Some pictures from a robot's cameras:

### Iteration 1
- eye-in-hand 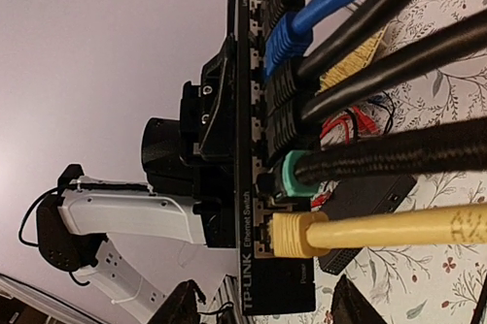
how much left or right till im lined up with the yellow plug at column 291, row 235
right by 0.7 cm

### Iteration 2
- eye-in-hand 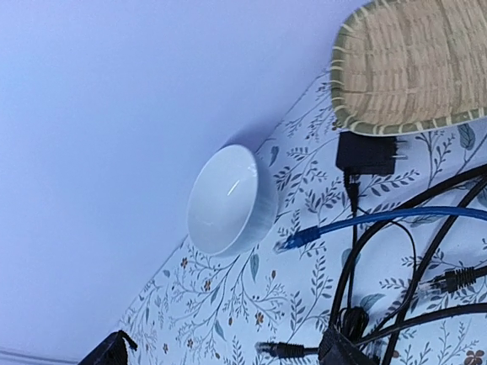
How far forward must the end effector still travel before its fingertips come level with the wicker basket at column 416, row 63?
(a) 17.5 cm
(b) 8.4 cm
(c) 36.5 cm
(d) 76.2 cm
a
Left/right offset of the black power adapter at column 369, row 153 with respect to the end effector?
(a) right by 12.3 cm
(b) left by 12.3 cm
a
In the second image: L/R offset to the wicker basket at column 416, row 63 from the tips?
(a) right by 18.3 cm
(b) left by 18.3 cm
a
